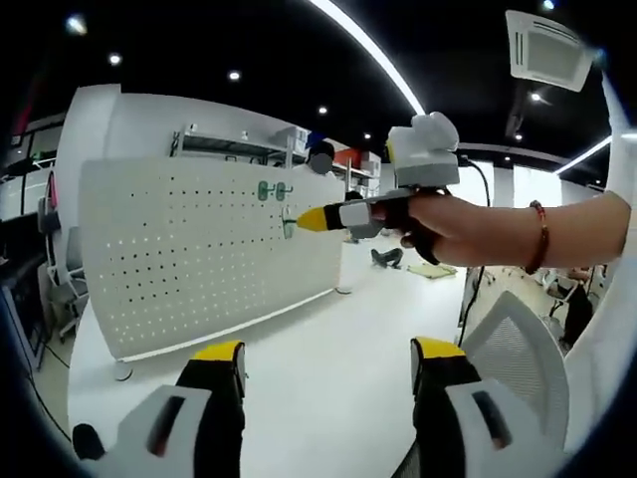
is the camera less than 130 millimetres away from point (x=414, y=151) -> No.
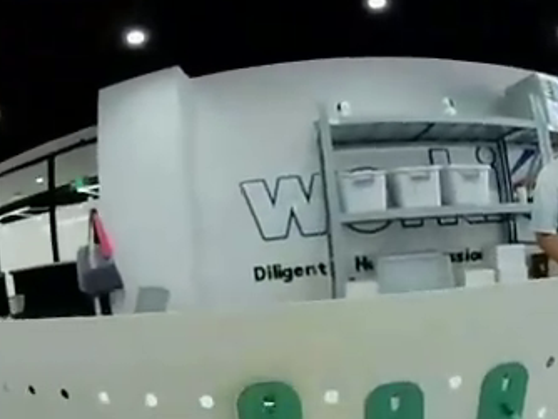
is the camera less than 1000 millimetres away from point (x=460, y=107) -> No.
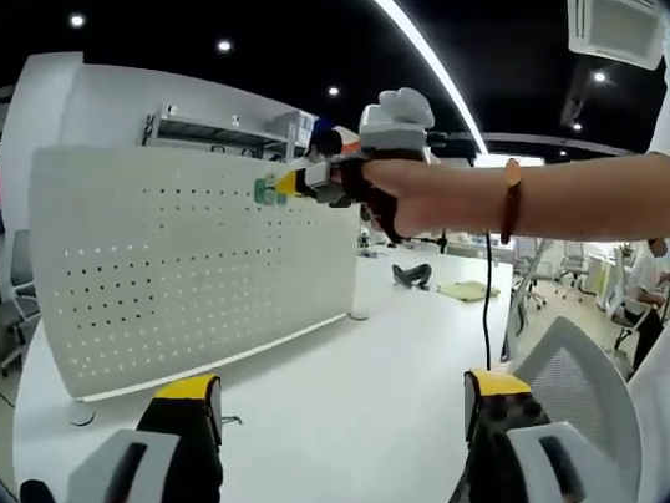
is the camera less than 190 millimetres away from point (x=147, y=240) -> No.
